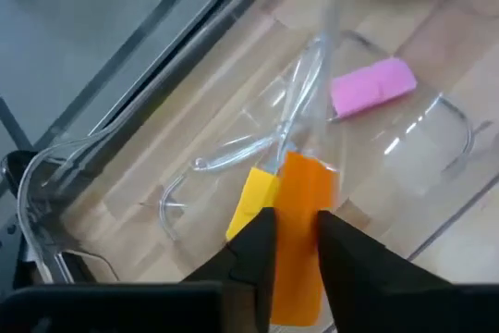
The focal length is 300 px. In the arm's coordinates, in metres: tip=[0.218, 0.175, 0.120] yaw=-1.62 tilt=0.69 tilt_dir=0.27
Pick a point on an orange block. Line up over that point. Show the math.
Orange block: at (299, 231)
Spot straight below the gripper: (296, 223)
Gap right in the picture ≈ 0.002 m
Gap up in the picture ≈ -0.005 m
Picture right, in the arm's axes = (cos(yaw), sin(yaw)) = (cos(-1.62), sin(-1.62)) = (-0.049, -0.999)
Picture up, in the arm's axes = (-sin(yaw), cos(yaw)) = (0.999, -0.049)
Move = gap right × picture right + gap up × picture up = 0.002 × (-0.049, -0.999) + (-0.005) × (0.999, -0.049) = (-0.005, -0.002) m
Goal = tip + move = (0.218, 0.175) + (-0.005, -0.002) = (0.213, 0.173) m
Distance to move = √((-0.005)² + (-0.002)²) = 0.005 m
Lined up before moving (within 0.02 m)? 0.005 < 0.02, so yes
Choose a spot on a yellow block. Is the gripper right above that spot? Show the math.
Yellow block: at (252, 199)
Spot straight below the gripper: (296, 223)
Gap right in the picture ≈ -0.057 m
Gap up in the picture ≈ 0.037 m
Picture right, in the arm's axes = (cos(yaw), sin(yaw)) = (cos(-1.62), sin(-1.62)) = (-0.049, -0.999)
Picture up, in the arm's axes = (-sin(yaw), cos(yaw)) = (0.999, -0.049)
Move = gap right × picture right + gap up × picture up = -0.057 × (-0.049, -0.999) + 0.037 × (0.999, -0.049) = (0.040, 0.055) m
Goal = tip + move = (0.218, 0.175) + (0.040, 0.055) = (0.258, 0.230) m
Distance to move = √(0.040² + 0.055²) = 0.068 m
Lined up (within 0.02 m)? 0.068 ≥ 0.02, so no
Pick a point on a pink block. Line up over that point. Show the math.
Pink block: at (371, 85)
Spot straight below the gripper: (296, 223)
Gap right in the picture ≈ 0.045 m
Gap up in the picture ≈ 0.123 m
Picture right, in the arm's axes = (cos(yaw), sin(yaw)) = (cos(-1.62), sin(-1.62)) = (-0.049, -0.999)
Picture up, in the arm's axes = (-sin(yaw), cos(yaw)) = (0.999, -0.049)
Move = gap right × picture right + gap up × picture up = 0.045 × (-0.049, -0.999) + 0.123 × (0.999, -0.049) = (0.121, -0.051) m
Goal = tip + move = (0.218, 0.175) + (0.121, -0.051) = (0.339, 0.124) m
Distance to move = √(0.121² + (-0.051)²) = 0.131 m
Lined up before moving (within 0.02 m)? 0.131 ≥ 0.02, so no
